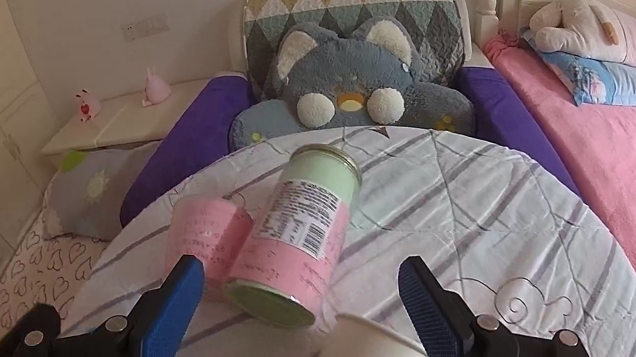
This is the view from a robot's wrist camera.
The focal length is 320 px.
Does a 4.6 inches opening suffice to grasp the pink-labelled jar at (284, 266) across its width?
yes

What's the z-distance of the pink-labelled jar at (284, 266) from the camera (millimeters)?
183 millimeters

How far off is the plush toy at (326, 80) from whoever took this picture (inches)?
31 inches

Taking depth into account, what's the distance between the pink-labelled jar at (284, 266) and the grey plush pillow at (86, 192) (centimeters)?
102 centimeters

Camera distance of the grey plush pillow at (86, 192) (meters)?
0.90 meters

